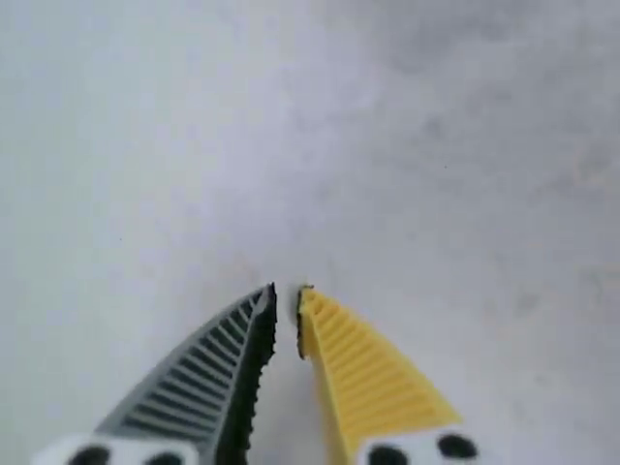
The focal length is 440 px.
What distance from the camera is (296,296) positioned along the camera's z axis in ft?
0.551

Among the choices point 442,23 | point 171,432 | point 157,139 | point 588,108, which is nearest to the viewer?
point 171,432

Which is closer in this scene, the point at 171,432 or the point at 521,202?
the point at 171,432

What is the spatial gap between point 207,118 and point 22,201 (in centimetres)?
15.7

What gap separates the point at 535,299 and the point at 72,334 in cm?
22.0

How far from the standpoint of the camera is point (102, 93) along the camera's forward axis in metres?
0.255

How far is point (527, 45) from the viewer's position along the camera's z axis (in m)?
0.141

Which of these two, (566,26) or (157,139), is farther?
(157,139)

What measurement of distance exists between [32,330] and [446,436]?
0.826 ft

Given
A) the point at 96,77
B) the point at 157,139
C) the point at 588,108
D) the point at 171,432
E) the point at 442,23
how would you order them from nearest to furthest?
the point at 171,432, the point at 588,108, the point at 442,23, the point at 157,139, the point at 96,77

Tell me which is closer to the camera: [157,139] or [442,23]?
[442,23]

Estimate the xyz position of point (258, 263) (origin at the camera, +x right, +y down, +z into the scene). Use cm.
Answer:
(-2.1, 1.2, 17.8)

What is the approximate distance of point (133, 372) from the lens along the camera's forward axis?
204 millimetres

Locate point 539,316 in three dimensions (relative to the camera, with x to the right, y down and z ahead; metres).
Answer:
(0.066, 0.024, 0.127)

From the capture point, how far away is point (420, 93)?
156 millimetres

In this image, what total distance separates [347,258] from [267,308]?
47mm

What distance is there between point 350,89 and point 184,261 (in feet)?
0.340

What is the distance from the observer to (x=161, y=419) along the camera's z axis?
8.3cm

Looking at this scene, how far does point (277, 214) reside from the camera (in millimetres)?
177

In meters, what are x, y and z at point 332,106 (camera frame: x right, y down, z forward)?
(0.009, -0.051, 0.173)

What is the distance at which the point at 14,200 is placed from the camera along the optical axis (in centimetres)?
28.5

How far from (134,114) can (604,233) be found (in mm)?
220

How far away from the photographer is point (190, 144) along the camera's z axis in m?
0.209
